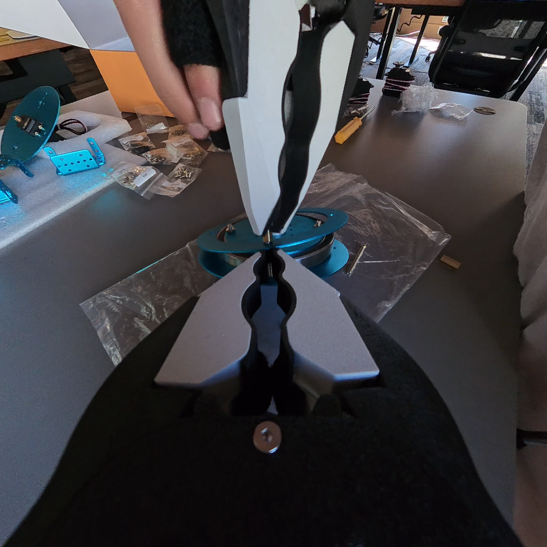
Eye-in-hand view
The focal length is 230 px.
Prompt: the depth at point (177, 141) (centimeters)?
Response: 33.5

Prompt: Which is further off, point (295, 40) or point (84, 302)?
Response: point (84, 302)

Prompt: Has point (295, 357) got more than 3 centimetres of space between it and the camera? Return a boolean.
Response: True

